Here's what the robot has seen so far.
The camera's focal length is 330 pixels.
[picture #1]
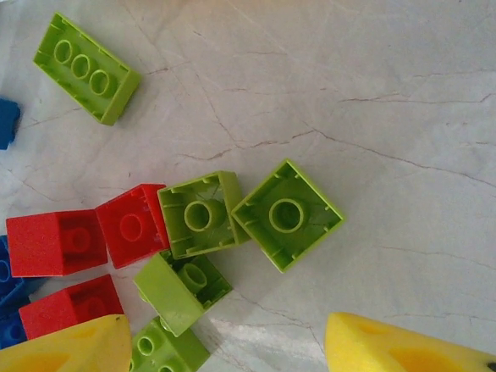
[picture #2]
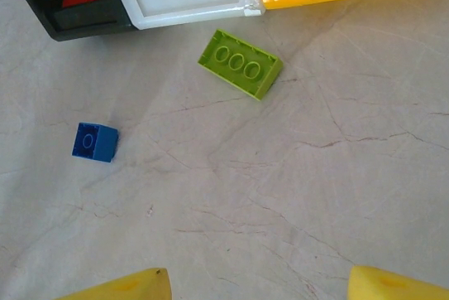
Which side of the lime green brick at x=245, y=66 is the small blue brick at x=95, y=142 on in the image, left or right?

Left.

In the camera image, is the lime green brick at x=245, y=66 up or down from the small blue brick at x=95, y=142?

Up.

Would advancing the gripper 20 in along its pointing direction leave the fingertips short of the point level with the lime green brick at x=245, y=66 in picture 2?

No.

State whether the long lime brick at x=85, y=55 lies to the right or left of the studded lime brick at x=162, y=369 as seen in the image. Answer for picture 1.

Left.

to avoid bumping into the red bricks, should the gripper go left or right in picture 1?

Right.

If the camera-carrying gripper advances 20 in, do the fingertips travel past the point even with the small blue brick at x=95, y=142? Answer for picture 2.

Yes.

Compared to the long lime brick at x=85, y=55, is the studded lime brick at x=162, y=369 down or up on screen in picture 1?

Down.

